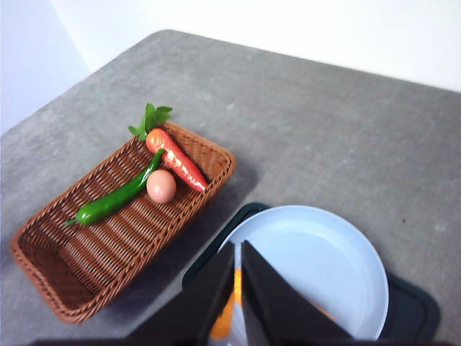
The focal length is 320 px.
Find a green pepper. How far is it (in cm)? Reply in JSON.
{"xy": [108, 205], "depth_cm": 49.0}
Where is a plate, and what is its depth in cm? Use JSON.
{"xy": [314, 248], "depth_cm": 41.4}
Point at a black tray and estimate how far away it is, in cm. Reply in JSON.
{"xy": [413, 311], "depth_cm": 35.1}
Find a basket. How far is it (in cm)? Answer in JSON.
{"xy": [79, 266], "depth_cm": 46.0}
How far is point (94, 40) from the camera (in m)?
1.260
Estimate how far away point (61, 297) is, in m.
0.378
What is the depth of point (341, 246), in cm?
40.0
